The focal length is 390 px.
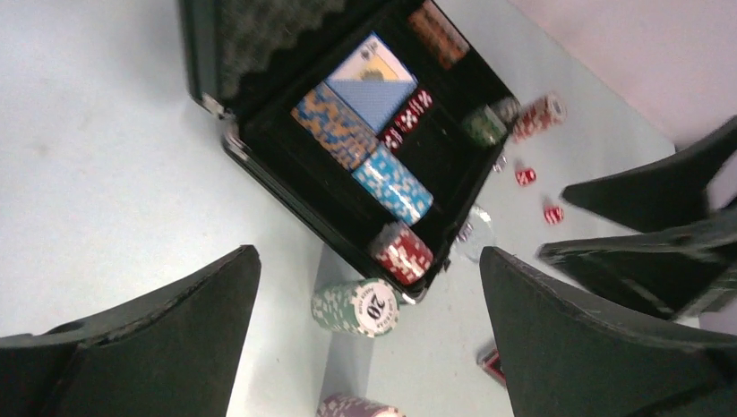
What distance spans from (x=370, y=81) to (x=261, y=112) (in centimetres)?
11.9

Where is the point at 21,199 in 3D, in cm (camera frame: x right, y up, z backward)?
(-21.1, 0.6, -23.3)

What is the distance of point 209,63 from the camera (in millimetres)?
222

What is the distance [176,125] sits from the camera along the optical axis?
29.0 cm

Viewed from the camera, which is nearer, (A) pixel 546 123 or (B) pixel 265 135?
(B) pixel 265 135

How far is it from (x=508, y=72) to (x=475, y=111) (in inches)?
6.47

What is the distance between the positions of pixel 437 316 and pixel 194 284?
0.309 m

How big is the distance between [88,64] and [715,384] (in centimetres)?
34.8

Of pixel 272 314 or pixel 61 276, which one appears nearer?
pixel 61 276

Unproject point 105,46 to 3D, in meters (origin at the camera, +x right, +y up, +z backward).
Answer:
(-0.190, 0.117, -0.277)

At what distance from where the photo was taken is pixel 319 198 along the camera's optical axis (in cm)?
32.0

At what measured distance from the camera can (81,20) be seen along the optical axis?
0.272m

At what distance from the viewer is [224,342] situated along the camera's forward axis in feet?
0.375

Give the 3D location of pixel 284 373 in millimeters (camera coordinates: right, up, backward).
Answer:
(-63, -124, -289)

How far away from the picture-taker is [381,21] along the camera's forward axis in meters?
0.387

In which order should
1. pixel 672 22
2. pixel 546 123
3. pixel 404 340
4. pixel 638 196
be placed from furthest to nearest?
pixel 672 22 → pixel 546 123 → pixel 404 340 → pixel 638 196

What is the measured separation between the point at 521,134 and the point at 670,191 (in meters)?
0.235

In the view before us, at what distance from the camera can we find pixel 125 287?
25.0 centimetres

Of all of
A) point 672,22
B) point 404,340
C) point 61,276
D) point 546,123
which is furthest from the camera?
point 672,22

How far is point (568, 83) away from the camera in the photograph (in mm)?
628

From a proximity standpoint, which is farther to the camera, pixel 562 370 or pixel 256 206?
pixel 256 206

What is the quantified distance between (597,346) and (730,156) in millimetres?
267

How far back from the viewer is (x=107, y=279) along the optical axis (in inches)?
9.68
